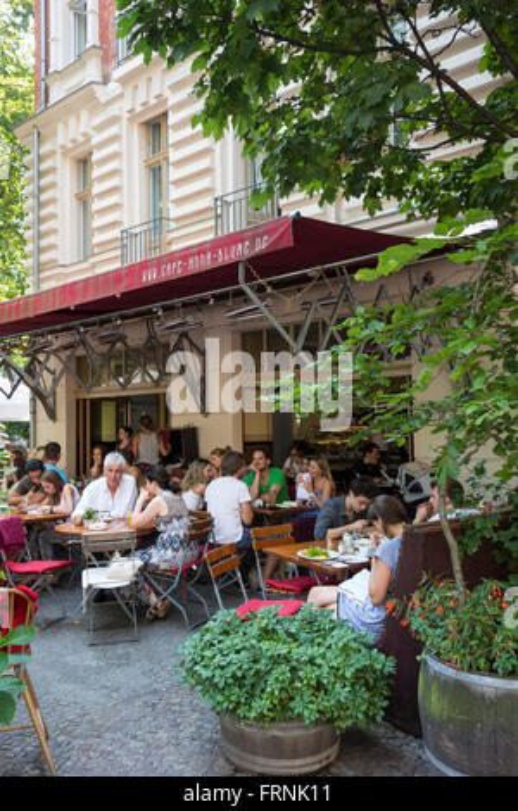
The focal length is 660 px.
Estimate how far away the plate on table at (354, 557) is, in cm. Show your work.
Edge pixels: (343, 559), (369, 557)
Real size ≈ 21.3 cm
Apparent size = sqrt((369 - 343)^2 + (559 - 557)^2) = 26 px
Depth = focal length * real size / apparent size = 660 * 21.3 / 26 = 540.7 cm
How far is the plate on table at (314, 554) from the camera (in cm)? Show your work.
Edge pixels: (297, 552), (336, 555)
Real size ≈ 33.0 cm
Apparent size = sqrt((336 - 297)^2 + (555 - 552)^2) = 39 px
Depth = focal length * real size / apparent size = 660 * 33.0 / 39 = 558.5 cm
